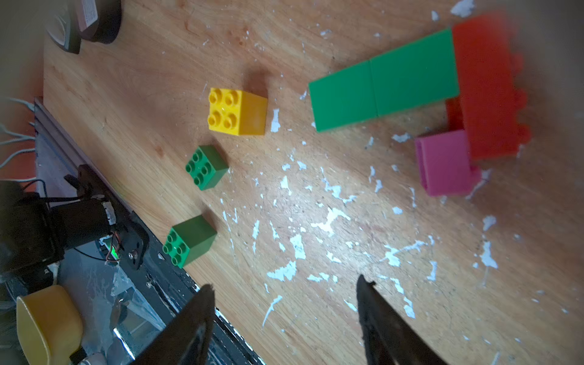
left or right from the gripper to the green brick located at (x=191, y=236): left
alignment offset from the tool axis to the yellow cube located at (x=238, y=109) (cm): left: 3.8 and up: 6.2
